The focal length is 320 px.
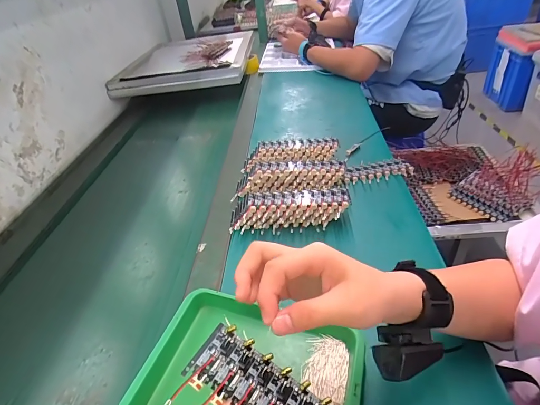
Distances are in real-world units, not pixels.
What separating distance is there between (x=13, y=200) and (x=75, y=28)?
0.54 m

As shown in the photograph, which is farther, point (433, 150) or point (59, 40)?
point (433, 150)

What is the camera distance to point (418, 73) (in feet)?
3.54

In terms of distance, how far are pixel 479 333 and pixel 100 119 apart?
3.402 ft

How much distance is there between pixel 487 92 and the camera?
2243 millimetres

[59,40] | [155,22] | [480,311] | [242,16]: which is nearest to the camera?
[480,311]

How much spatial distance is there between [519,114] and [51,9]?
241.2 centimetres

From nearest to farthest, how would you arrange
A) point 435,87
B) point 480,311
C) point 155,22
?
point 480,311 → point 435,87 → point 155,22

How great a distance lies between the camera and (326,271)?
9.35 inches

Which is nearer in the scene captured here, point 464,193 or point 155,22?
point 464,193

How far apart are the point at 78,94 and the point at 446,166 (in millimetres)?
1078

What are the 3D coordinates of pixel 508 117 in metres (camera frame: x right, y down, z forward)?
(1.520, -0.544, 2.050)

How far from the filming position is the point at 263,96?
98.2 cm

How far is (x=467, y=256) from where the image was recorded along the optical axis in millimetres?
1039

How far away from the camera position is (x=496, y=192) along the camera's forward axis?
0.86m

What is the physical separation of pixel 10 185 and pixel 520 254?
0.84 metres

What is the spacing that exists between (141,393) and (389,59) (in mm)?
1003

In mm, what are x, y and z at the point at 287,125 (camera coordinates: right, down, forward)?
(44, -197, 817)

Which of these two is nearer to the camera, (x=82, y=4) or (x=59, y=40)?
(x=59, y=40)

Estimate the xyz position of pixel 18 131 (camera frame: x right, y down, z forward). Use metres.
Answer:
(-0.531, -0.150, 0.677)

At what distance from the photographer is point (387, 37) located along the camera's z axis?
924 millimetres

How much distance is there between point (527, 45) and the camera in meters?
1.76

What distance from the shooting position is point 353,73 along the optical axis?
3.435 feet
